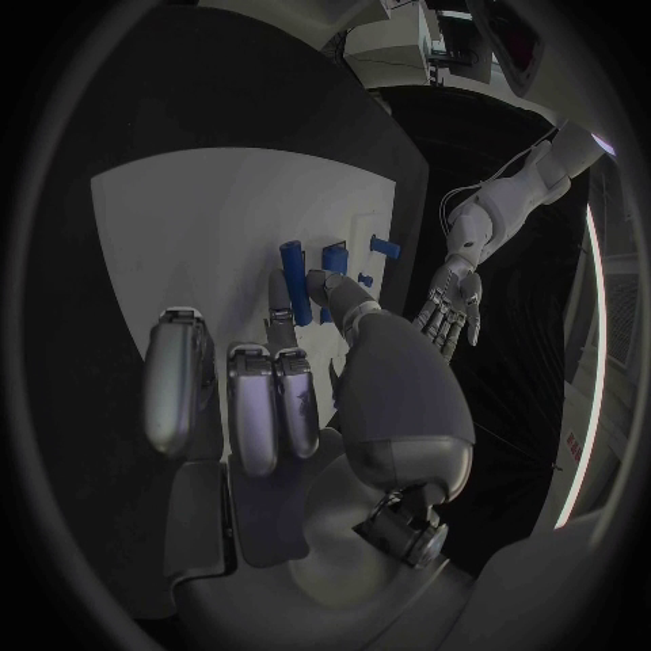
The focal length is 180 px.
> How far away does point (194, 163) sit from the point where this was shot? Answer in centimetres. Digits only.
7.6
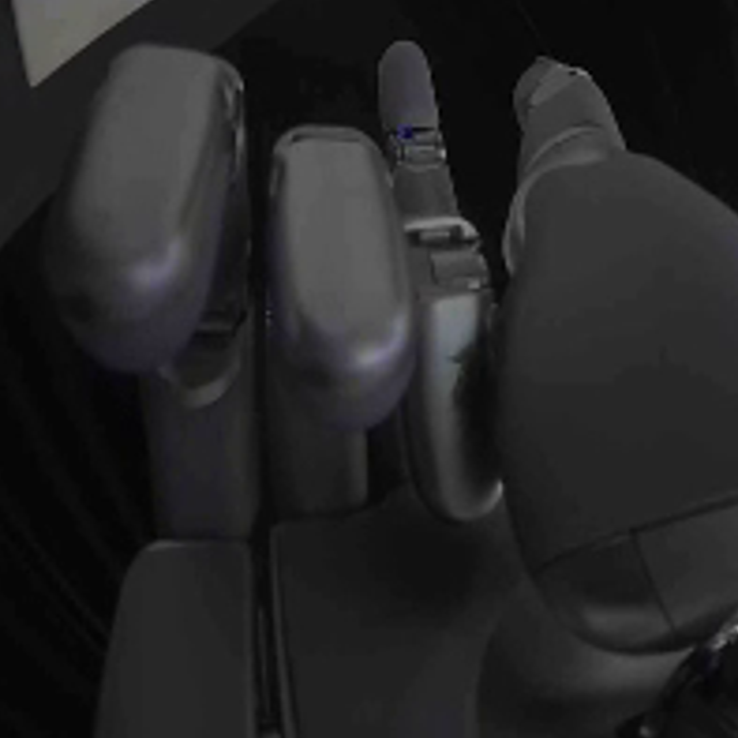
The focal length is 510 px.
> How far away does point (732, 114) sit from the point where this was shot? Answer in centimetres. Digits only.
88.2
